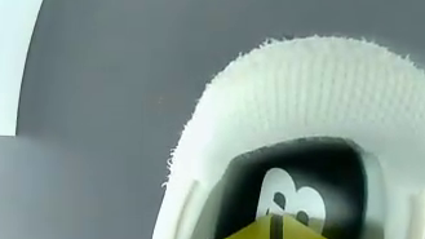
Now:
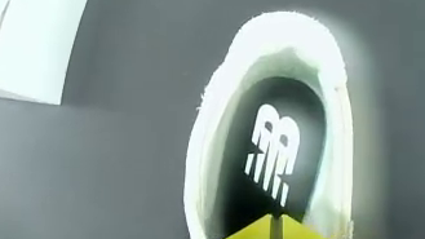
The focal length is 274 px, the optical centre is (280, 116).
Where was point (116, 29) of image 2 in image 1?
[74, 38]
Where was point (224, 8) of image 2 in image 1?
[212, 5]
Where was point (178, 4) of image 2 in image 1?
[151, 1]
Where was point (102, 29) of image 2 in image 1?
[59, 38]
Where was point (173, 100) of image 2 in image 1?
[145, 139]
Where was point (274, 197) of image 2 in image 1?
out of view
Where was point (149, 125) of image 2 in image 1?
[116, 172]
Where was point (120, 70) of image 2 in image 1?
[79, 95]
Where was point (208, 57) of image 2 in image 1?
[191, 77]
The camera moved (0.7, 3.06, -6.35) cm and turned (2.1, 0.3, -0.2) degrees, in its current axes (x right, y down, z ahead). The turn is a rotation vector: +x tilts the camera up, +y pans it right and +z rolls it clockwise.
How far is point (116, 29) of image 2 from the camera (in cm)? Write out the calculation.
In image 1: (74, 38)
Lens distortion: too large to triangulate
Depth ≈ 20.7 cm
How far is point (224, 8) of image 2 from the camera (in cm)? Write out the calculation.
In image 1: (212, 5)
Lens distortion: too large to triangulate
Depth ≈ 21.4 cm
